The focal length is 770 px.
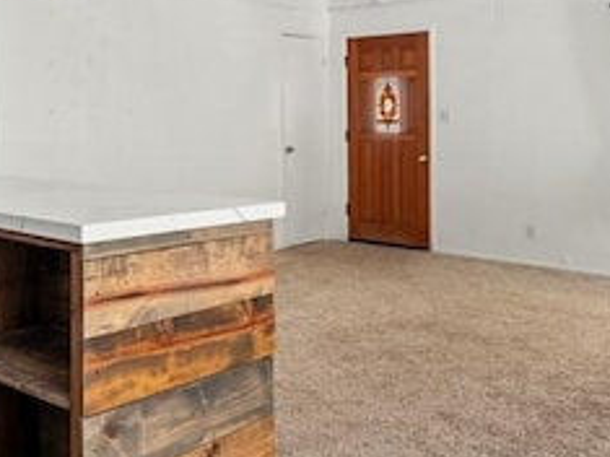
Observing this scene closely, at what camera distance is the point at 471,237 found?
23.1 feet

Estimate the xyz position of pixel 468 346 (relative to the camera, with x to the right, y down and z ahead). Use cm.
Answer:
(90, 63, 451)

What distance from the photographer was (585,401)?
3752 mm

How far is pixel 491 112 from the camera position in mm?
6730

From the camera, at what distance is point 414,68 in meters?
7.18

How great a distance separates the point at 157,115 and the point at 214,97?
67 cm

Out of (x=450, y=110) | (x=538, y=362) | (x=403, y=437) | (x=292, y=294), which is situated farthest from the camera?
(x=450, y=110)

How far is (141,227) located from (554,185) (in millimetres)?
5157

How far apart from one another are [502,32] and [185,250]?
5.15 meters

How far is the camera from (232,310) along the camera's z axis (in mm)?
2315

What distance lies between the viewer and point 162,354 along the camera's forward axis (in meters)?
2.12

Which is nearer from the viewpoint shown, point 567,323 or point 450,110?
point 567,323

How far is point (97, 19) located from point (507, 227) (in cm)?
384

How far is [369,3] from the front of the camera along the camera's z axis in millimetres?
7350

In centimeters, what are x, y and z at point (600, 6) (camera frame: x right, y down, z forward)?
(232, -177, 604)

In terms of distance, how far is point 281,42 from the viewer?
23.8ft

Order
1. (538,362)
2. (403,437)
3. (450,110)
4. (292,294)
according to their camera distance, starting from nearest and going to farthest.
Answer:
(403,437), (538,362), (292,294), (450,110)

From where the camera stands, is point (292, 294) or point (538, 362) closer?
point (538, 362)

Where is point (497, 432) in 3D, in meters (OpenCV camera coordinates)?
(0.77, 0.81, 3.38)

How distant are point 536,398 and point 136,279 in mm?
2375

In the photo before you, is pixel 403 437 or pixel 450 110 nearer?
pixel 403 437

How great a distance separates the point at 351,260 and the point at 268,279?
452cm

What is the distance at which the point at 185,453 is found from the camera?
2.23 metres
